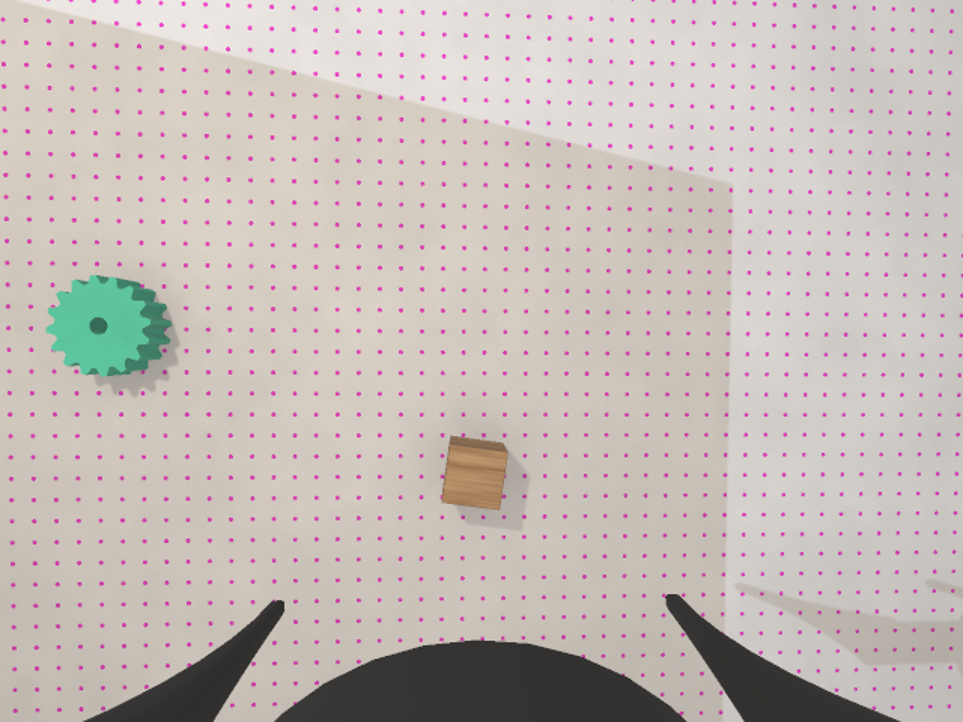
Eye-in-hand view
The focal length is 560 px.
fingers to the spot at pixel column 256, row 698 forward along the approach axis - 18 cm
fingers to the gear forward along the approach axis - 15 cm
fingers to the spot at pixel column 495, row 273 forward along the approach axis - 18 cm
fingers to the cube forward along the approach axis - 15 cm
